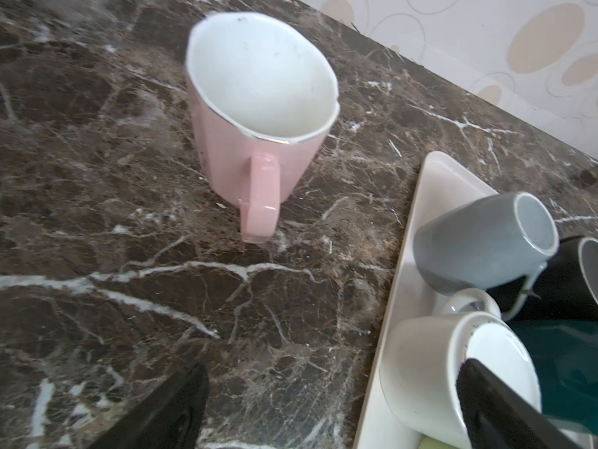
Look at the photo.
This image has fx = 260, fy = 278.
Operator: Direction in the image for moving the white mug at pixel x=430, y=344 to the pink mug at pixel x=262, y=80? Choose up or down.
A: down B: up
Robot: B
Operator: gripper left or right of the white mug at pixel x=430, y=344?
A: left B: right
Robot: A
Operator: I need the grey mug at pixel x=491, y=242 lined up with the gripper without moving the gripper. Should I move it left or right, as it appears in the image?
A: left B: right
Robot: A
Operator: Against the grey mug at pixel x=491, y=242, is the pink mug at pixel x=262, y=80 down or up in the picture?
A: up B: down
Robot: A
Operator: If the robot picked up the white mug at pixel x=430, y=344, which horizontal direction would it need to carry it to reach the pink mug at pixel x=262, y=80?
A: left B: right
Robot: A
